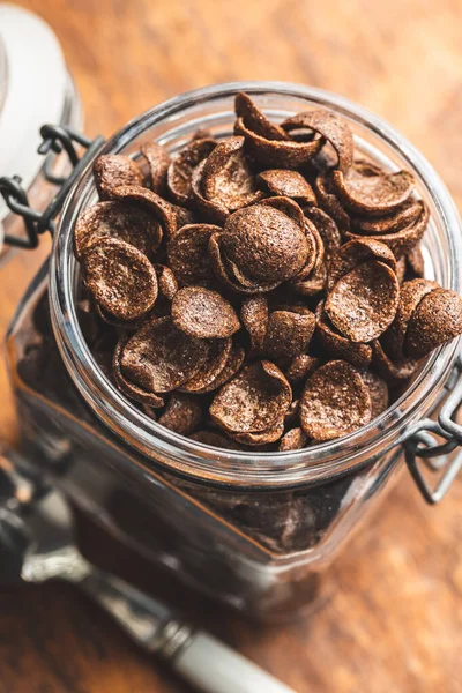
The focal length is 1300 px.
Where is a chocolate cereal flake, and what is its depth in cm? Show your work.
Location: (262, 246)
Endpoints: (213, 237), (307, 255)
Apparent span = sqrt((307 - 213)**2 + (255 - 237)**2) = 96 px
Actual span ~ 2.3 cm
Distance from the camera = focal length * actual span / apparent span = 1300 * 2.3 / 96 = 31.1 cm
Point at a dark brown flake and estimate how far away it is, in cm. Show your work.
Location: (119, 278)
Endpoints: (92, 244), (146, 312)
Apparent span = sqrt((146 - 92)**2 + (312 - 244)**2) = 87 px
Actual span ~ 2.1 cm
Distance from the camera = focal length * actual span / apparent span = 1300 * 2.1 / 87 = 31.4 cm
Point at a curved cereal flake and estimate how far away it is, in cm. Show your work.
Location: (118, 226)
Endpoints: (75, 224), (161, 230)
Apparent span = sqrt((161 - 75)**2 + (230 - 224)**2) = 86 px
Actual span ~ 2.1 cm
Distance from the camera = focal length * actual span / apparent span = 1300 * 2.1 / 86 = 31.7 cm
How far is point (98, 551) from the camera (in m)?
0.45
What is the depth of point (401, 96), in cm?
46.6
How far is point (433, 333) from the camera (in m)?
0.31
